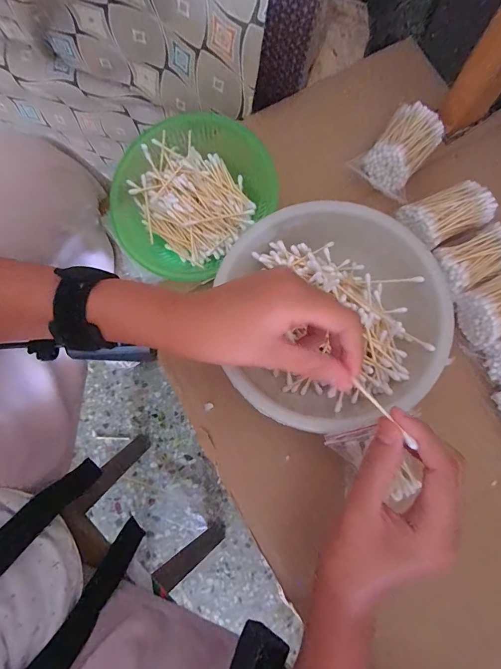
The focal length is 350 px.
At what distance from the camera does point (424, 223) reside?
330 millimetres

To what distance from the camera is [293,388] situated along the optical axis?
321 millimetres

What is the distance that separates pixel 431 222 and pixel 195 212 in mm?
227

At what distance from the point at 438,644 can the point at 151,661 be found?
27.1 cm

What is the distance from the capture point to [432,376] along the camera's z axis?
0.27m

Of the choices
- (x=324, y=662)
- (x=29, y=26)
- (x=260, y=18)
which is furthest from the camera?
(x=29, y=26)

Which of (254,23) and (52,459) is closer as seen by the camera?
(254,23)

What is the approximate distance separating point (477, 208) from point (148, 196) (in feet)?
1.05

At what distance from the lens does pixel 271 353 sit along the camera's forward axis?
23.0 cm

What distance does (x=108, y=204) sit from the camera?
34.4cm

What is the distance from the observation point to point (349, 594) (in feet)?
0.72

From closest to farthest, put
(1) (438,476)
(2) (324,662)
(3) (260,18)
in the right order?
(1) (438,476) → (2) (324,662) → (3) (260,18)

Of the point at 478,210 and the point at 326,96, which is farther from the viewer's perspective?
the point at 326,96

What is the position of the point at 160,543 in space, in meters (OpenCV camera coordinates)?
(-0.186, 0.432, 0.720)

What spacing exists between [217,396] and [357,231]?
206mm

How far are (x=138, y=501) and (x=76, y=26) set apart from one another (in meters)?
0.79

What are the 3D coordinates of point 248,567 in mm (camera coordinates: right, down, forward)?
(-4, 476, 711)

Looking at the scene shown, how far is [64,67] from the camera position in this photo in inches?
18.25

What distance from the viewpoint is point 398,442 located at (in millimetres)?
210

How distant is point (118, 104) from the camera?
1.653 feet

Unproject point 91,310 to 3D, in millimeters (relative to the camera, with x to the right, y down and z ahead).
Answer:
(-105, -16, 231)

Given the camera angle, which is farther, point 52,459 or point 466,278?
point 52,459

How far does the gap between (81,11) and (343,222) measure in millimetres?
364
